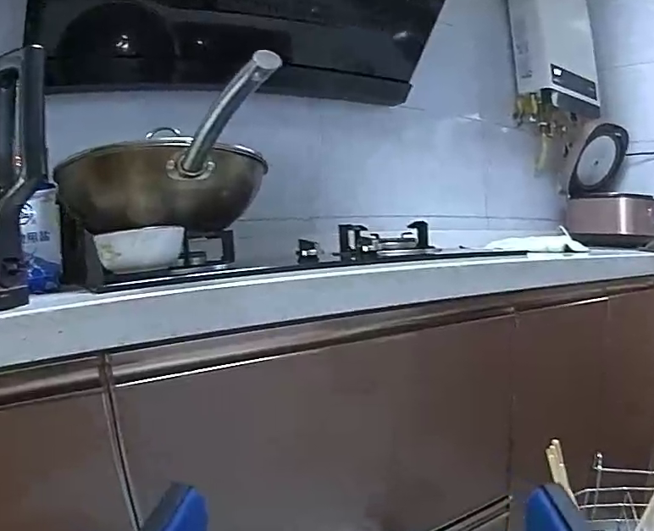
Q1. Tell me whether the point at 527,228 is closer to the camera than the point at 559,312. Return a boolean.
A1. false

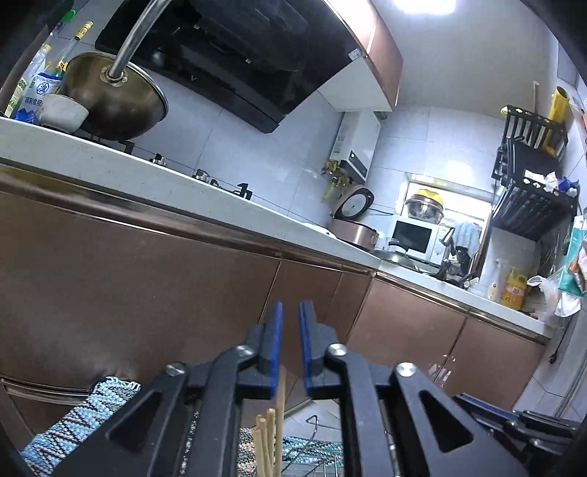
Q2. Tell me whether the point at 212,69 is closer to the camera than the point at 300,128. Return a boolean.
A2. true

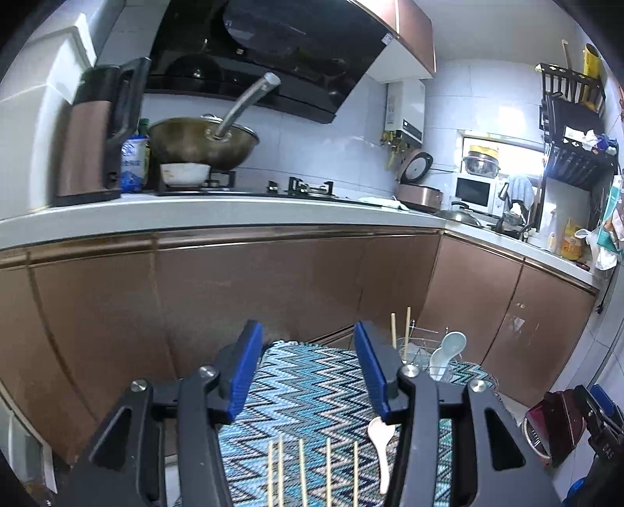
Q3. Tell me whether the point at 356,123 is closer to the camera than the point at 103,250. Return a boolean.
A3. false

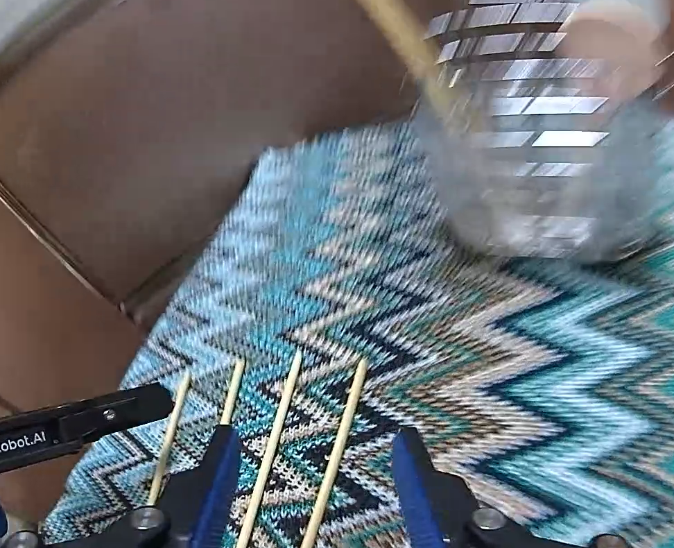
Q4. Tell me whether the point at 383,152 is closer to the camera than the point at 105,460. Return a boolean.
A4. false

